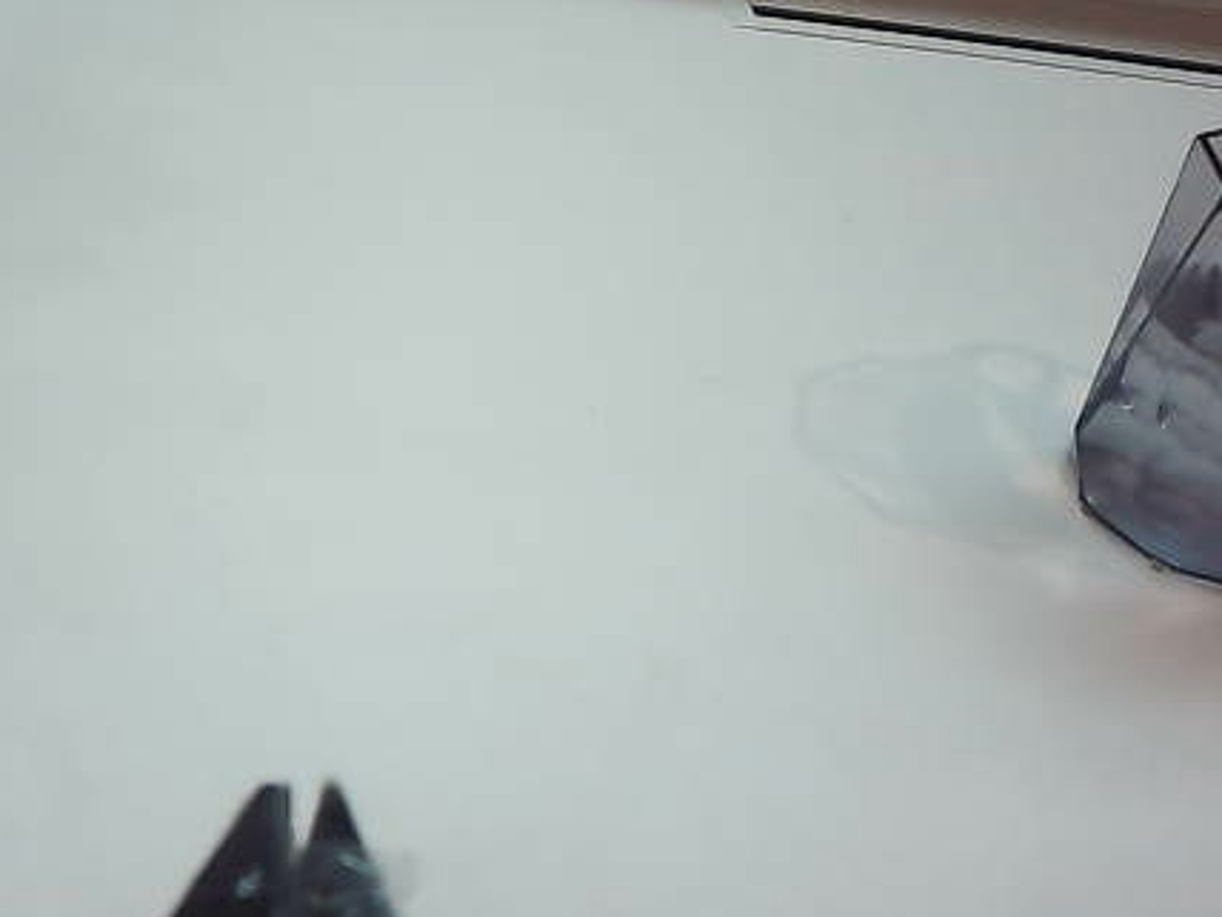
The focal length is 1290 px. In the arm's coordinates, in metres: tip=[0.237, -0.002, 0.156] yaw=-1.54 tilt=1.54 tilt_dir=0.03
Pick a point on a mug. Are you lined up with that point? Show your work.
Mug: pixel (1214, 367)
Where the gripper would land, going straight down: below the picture
Gap right in the picture ~ 0.210 m
Gap up in the picture ~ 0.211 m
Picture right, in the arm's axes = (cos(yaw), sin(yaw)) = (cos(-1.54), sin(-1.54)) = (0.031, -1.000)
Picture up, in the arm's axes = (-sin(yaw), cos(yaw)) = (1.000, 0.031)
Move = gap right * picture right + gap up * picture up = 0.210 * (0.031, -1.000) + 0.211 * (1.000, 0.031) = (0.218, -0.203) m
Target = tip + move = (0.237, -0.002) + (0.218, -0.203) = (0.455, -0.205) m
Length of the move = sqrt(0.218**2 + (-0.203)**2) = 0.298 m
Lined up (within 0.02 m)? 0.298 >= 0.02, so no
